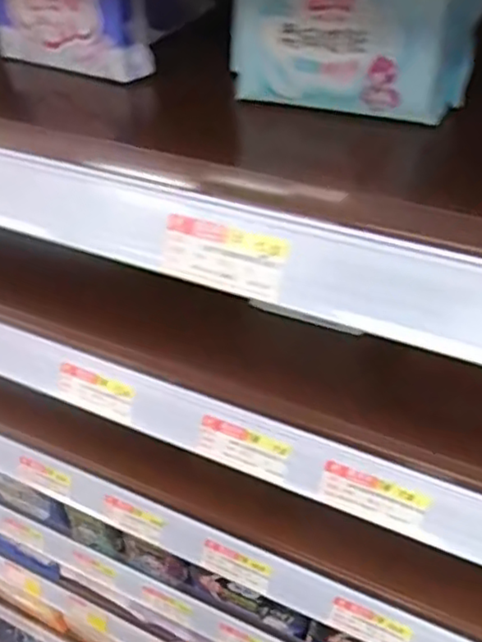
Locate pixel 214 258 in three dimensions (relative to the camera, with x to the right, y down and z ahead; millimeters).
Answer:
(-14, -30, 325)

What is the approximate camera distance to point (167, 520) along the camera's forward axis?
56.2 cm

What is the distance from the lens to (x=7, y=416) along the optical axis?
2.060 feet

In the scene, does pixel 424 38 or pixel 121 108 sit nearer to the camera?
pixel 424 38

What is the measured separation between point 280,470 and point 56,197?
0.214 meters

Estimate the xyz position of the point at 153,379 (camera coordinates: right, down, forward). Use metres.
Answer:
(-0.061, 0.041, 0.437)

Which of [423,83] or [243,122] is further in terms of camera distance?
[243,122]

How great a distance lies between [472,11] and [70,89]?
0.808ft

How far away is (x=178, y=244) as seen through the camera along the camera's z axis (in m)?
0.329

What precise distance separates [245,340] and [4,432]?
286 millimetres

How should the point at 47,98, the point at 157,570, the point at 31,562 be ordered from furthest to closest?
the point at 31,562
the point at 157,570
the point at 47,98

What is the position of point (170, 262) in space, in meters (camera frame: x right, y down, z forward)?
(-0.037, -0.029, 0.333)

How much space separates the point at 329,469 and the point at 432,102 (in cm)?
21.2

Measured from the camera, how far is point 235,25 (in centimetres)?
39.3

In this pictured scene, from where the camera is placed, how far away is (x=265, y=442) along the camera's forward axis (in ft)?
1.349

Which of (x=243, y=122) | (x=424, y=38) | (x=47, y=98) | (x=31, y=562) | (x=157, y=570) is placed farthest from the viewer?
(x=31, y=562)

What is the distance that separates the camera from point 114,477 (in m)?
0.587

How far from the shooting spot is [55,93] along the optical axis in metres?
0.463

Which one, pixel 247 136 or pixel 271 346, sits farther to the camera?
pixel 271 346

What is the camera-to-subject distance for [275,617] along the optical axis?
2.049 feet

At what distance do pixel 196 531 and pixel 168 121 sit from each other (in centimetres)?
33.6

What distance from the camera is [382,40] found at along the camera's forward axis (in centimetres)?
35.2

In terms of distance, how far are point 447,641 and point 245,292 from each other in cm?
34.9
